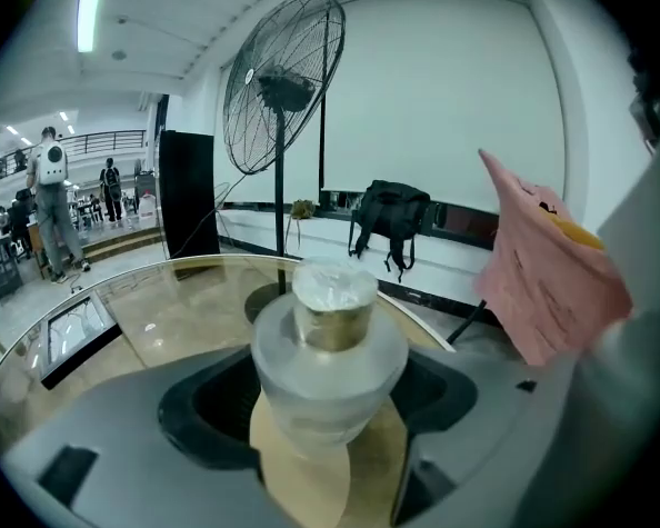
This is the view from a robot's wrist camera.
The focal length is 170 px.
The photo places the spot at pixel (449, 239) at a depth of 43.2 inches.
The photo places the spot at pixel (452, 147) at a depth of 31.9 inches.
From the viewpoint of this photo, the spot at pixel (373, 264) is 43.8 inches away.
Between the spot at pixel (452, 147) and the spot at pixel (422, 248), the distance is 27.8 inches.
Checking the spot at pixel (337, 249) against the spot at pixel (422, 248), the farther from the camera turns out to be the spot at pixel (337, 249).
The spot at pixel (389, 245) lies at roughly 39.9 inches from the camera.
